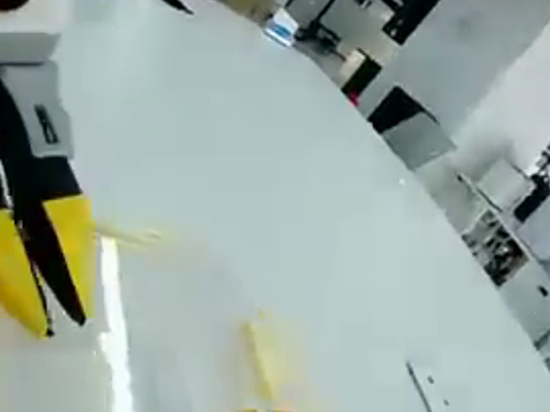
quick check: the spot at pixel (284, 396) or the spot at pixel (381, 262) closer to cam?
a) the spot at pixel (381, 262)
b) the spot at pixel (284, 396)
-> b
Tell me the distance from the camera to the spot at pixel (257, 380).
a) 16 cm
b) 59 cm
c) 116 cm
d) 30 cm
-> d
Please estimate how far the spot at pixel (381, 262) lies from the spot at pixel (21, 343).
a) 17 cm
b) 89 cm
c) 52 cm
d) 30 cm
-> c
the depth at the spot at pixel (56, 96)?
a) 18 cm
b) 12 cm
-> a
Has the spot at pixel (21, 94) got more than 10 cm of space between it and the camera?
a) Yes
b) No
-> a
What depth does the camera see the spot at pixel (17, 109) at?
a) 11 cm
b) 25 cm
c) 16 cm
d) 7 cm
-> c
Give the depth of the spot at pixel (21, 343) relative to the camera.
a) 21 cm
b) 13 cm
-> a
